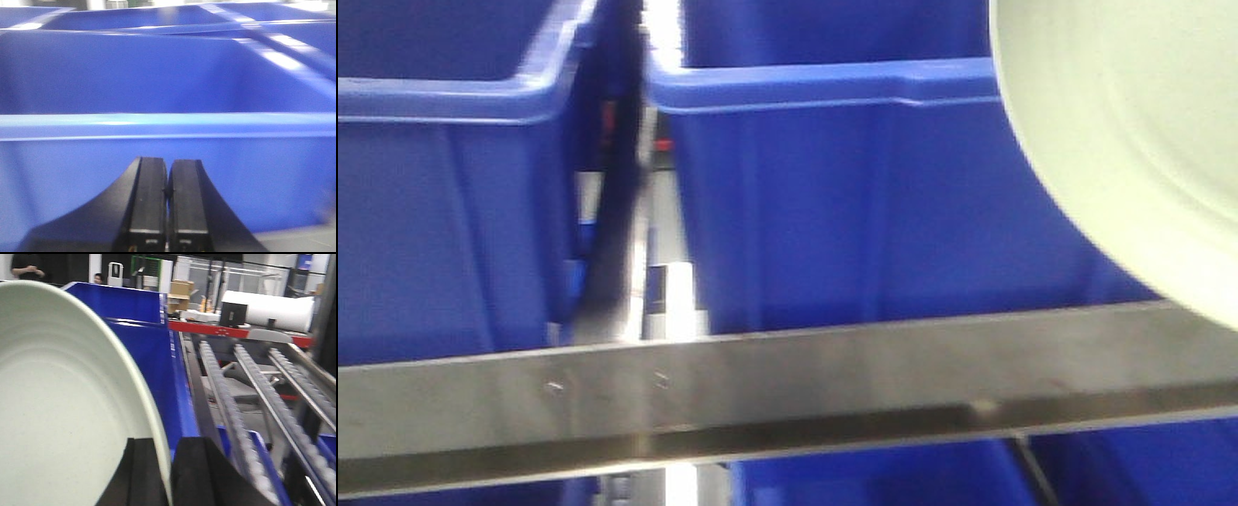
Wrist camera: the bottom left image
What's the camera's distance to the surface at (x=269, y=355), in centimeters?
Depth: 125.0 centimeters.
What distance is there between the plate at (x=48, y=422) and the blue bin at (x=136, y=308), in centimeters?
They're about 101.2 centimeters apart.
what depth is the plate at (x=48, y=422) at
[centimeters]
Roughly 18.6 centimeters from the viewpoint.
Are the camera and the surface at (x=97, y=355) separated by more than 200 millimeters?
no
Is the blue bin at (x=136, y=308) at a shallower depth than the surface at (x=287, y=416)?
no
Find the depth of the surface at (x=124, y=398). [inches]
That's 6.3 inches.
